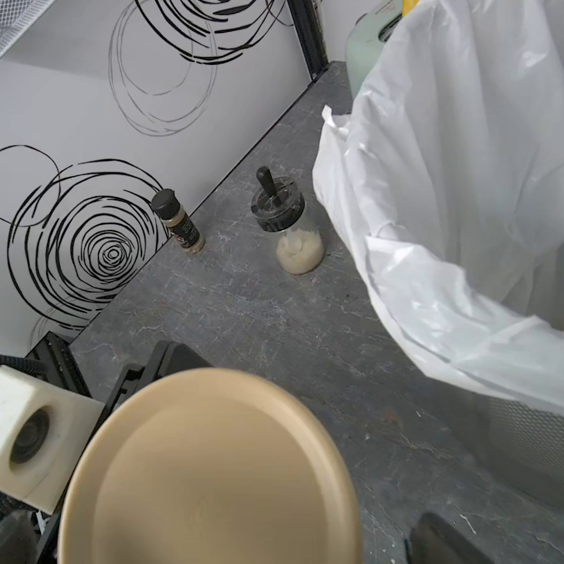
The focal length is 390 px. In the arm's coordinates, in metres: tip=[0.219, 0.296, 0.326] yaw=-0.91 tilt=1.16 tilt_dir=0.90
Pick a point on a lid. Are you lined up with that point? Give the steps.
Lid: at (210, 541)
Where the gripper would land, going straight down: (227, 533)
Gap right in the image: about -0.004 m
Gap up in the image: about -0.002 m
Image right, in the arm's axes = (cos(yaw), sin(yaw)) = (cos(-0.91), sin(-0.91)) = (0.614, -0.790)
Image up, in the arm's axes = (-sin(yaw), cos(yaw)) = (0.790, 0.614)
Move = gap right * image right + gap up * image up = -0.004 * (0.614, -0.790) + (-0.002) * (0.790, 0.614) = (-0.004, 0.002) m
Goal = tip + move = (0.219, 0.296) + (-0.004, 0.002) = (0.215, 0.298) m
Distance to move = sqrt((-0.004)^2 + 0.002^2) = 0.004 m
Lined up (within 0.02 m)? 0.004 < 0.02, so yes
